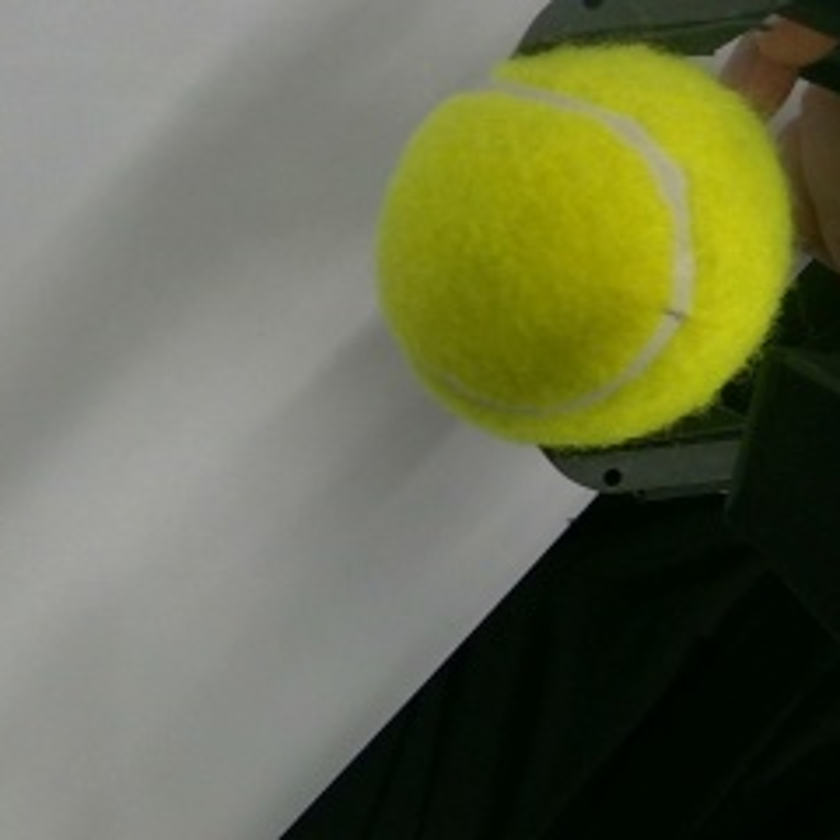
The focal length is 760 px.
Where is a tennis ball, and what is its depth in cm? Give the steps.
Pixel: (586, 229)
Edge pixels: (379, 246), (789, 246)
Size in the image = 789 - 379 = 410 px
Real size ~ 6.0 cm
Distance = focal length * real size / size in the image = 760 * 6.0 / 410 = 11.1 cm
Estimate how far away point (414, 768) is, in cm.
31.8
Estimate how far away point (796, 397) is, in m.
0.08
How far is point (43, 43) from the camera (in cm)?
18.2
